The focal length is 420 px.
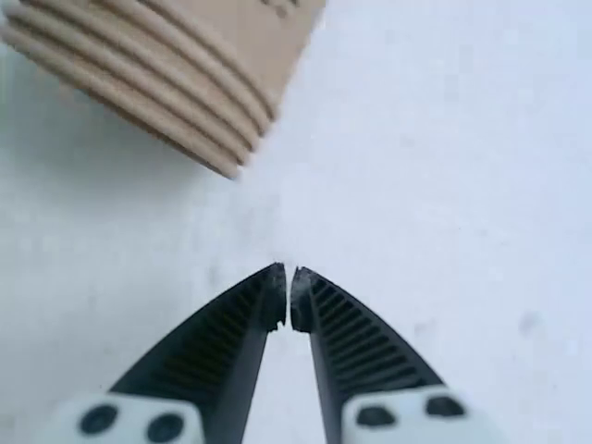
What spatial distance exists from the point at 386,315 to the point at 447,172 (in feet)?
0.247

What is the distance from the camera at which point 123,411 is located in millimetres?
75

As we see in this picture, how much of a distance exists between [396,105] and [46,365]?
189mm

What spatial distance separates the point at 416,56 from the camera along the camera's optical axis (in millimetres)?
180

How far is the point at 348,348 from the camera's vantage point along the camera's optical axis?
0.321 feet

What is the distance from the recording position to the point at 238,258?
0.615ft

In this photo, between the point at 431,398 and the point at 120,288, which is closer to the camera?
the point at 431,398

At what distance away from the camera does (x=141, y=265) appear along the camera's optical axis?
0.180 m

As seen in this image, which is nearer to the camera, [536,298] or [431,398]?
[431,398]

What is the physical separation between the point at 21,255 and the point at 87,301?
0.102 ft

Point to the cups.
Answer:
[176, 64]

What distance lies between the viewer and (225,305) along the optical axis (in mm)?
114

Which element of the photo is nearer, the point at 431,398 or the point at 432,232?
the point at 431,398

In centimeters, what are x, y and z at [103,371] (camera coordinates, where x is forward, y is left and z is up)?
(18.7, 8.3, -6.9)

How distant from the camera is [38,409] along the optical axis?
0.185 m

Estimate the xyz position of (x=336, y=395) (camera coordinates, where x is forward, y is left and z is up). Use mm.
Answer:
(84, -9, -36)

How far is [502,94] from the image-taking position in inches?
7.53

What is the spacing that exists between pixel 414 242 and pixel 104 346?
149 millimetres
